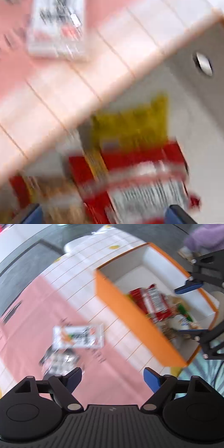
[request] From the camera, how far is the yellow packet near (131, 122)?
a: 18.3 centimetres
b: 10.1 centimetres
c: 33.1 centimetres
[reply] c
[request] Does point (172, 10) lie farther from the camera than point (10, 112)?
a: Yes
b: No
[reply] a
[request] What's the depth to point (86, 110)?
a: 33.0 centimetres
b: 46.8 centimetres
[reply] a
[request] What is the distance between the camera and point (74, 108)?
a: 32.8 centimetres
b: 67.5 centimetres
[reply] a
[request] What's the depth of point (200, 48) in this frame?
a: 17.0 centimetres
b: 31.0 centimetres
[reply] b
[request] Estimate how far point (81, 2) lies from the yellow packet near (131, 122) in the physical scene.
a: 14.4 centimetres
b: 22.0 centimetres
[reply] a
